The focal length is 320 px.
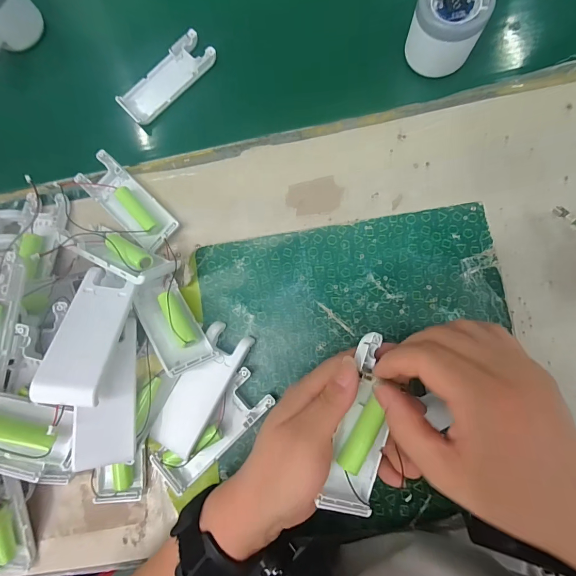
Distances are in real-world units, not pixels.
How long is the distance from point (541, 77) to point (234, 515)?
419 mm

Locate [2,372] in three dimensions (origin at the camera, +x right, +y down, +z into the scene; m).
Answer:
(-0.192, 0.057, 0.216)

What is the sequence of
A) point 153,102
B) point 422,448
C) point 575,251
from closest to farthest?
point 422,448, point 575,251, point 153,102

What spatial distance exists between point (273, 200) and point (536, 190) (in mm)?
222

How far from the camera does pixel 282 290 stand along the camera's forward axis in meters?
0.277

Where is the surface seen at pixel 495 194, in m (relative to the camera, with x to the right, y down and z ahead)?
(0.176, -0.079, 0.272)

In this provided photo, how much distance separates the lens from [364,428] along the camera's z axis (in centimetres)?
19.2

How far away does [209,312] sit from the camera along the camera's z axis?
0.282m

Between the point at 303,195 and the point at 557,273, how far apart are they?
218mm

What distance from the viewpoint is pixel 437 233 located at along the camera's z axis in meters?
0.270

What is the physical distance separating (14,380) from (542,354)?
15.53 inches

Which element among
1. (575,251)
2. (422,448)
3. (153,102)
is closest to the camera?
(422,448)

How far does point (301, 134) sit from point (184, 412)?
0.861ft

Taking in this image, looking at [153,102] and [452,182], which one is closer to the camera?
[452,182]

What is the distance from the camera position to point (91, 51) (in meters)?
0.643

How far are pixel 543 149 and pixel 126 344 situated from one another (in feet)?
1.229

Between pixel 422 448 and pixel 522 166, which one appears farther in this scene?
pixel 522 166

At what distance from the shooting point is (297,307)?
0.901 feet

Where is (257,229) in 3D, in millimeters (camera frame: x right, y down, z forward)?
(-27, -51, 284)

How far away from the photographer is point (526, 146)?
273 mm

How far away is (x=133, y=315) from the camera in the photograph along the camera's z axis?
0.251 m

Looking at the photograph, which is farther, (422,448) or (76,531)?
(76,531)

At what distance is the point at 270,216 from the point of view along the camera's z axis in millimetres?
285
